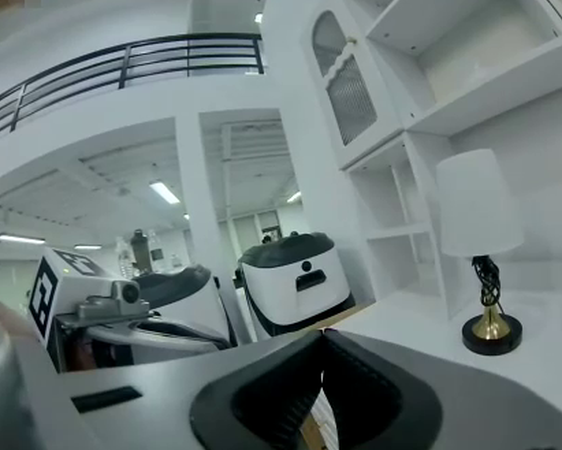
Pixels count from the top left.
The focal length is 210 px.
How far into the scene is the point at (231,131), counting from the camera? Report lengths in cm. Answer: I'd estimate 237.6 cm.
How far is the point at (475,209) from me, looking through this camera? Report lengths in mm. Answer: Looks like 234 mm.
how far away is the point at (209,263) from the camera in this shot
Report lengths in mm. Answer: 1581 mm from the camera.
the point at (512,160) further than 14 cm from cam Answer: Yes
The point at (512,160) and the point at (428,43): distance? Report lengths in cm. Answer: Around 46.1 cm, point to point.
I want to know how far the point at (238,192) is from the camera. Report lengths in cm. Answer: Roughly 346.9 cm.
